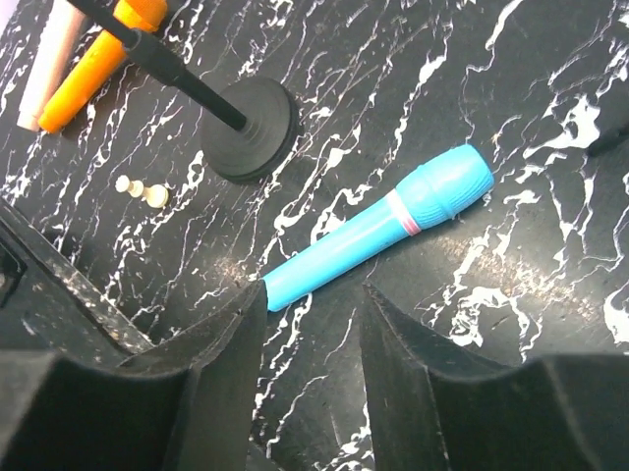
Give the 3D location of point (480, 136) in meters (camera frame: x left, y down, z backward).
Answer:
(-0.130, -0.081, -0.302)

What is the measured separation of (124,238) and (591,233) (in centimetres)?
44.7

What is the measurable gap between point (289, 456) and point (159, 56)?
327mm

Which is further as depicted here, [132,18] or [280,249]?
[132,18]

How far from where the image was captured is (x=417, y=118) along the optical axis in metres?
0.325

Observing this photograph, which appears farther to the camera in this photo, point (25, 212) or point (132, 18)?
point (25, 212)

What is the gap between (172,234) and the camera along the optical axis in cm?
41.3

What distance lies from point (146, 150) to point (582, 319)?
0.454 m

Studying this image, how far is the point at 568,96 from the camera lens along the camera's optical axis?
0.924 ft

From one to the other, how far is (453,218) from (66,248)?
1.510 feet

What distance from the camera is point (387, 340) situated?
9.3 cm

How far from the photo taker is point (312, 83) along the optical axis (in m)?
0.375

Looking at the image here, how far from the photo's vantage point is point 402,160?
1.064 ft

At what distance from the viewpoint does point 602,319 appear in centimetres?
24.9

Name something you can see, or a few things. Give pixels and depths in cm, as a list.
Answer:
- pale pink microphone (42, 74): 52.4 cm

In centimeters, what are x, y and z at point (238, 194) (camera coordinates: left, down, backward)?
(7.7, -4.5, -38.7)

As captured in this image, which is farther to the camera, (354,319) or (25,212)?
(25,212)

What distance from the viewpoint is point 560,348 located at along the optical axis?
256 mm
